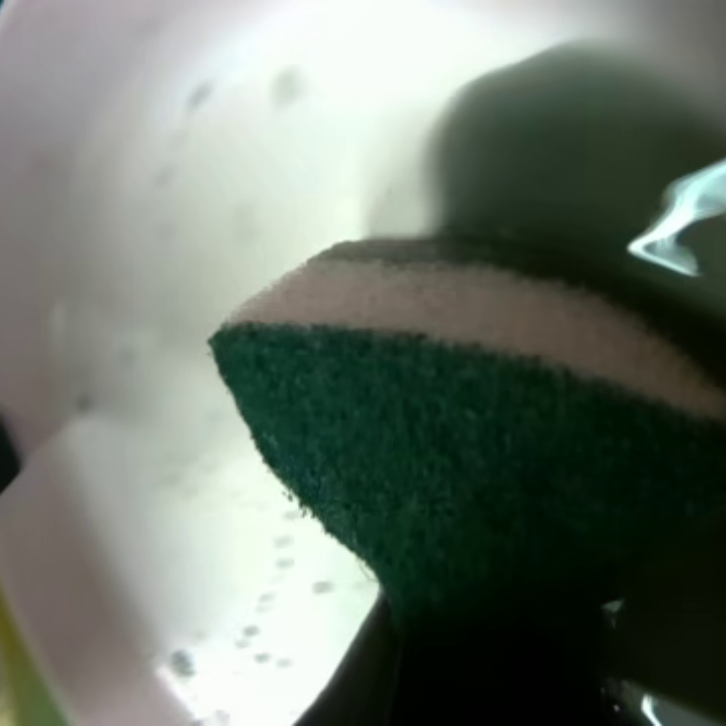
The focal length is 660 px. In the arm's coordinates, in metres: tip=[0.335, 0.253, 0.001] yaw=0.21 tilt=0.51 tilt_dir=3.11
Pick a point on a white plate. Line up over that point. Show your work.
White plate: pixel (188, 132)
Going straight down, the gripper lands at: (472, 572)
Error right in the image ≈ -0.049 m
Error up in the image ≈ 0.065 m
Image right, in the arm's axes = (cos(yaw), sin(yaw)) = (cos(0.21), sin(0.21)) = (0.978, 0.208)
Image up, in the arm's axes = (-sin(yaw), cos(yaw)) = (-0.208, 0.978)
Move = error right · image right + error up · image up = -0.049 · (0.978, 0.208) + 0.065 · (-0.208, 0.978) = (-0.061, 0.053) m
Goal = tip + move = (0.335, 0.253) + (-0.061, 0.053) = (0.274, 0.306) m
Length of the move = √((-0.061)² + 0.053²) = 0.081 m
Lined up to begin with (within 0.02 m)? 0.081 ≥ 0.02, so no
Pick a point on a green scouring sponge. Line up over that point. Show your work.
Green scouring sponge: pixel (503, 440)
Going straight down, the gripper lands at: (472, 572)
Error right in the image ≈ 0.015 m
Error up in the image ≈ 0.036 m
Image right, in the arm's axes = (cos(yaw), sin(yaw)) = (cos(0.21), sin(0.21)) = (0.978, 0.208)
Image up, in the arm's axes = (-sin(yaw), cos(yaw)) = (-0.208, 0.978)
Move = error right · image right + error up · image up = 0.015 · (0.978, 0.208) + 0.036 · (-0.208, 0.978) = (0.007, 0.038) m
Goal = tip + move = (0.335, 0.253) + (0.007, 0.038) = (0.342, 0.291) m
Length of the move = √(0.007² + 0.038²) = 0.039 m
Lined up to begin with (within 0.02 m)? 0.039 ≥ 0.02, so no
